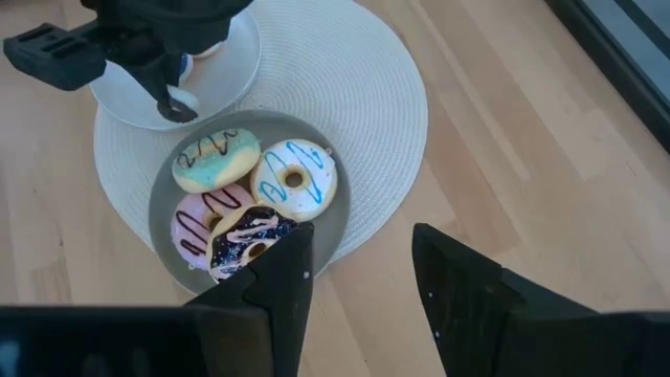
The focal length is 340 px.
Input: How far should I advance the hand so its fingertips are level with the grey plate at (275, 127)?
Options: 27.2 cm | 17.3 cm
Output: 27.2 cm
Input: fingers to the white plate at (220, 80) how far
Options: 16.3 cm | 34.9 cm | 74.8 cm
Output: 34.9 cm
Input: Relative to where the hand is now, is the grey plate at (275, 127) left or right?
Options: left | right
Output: left
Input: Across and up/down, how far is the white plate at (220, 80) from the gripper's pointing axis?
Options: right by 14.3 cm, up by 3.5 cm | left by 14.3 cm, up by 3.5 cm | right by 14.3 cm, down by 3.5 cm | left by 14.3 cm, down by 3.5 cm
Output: left by 14.3 cm, up by 3.5 cm
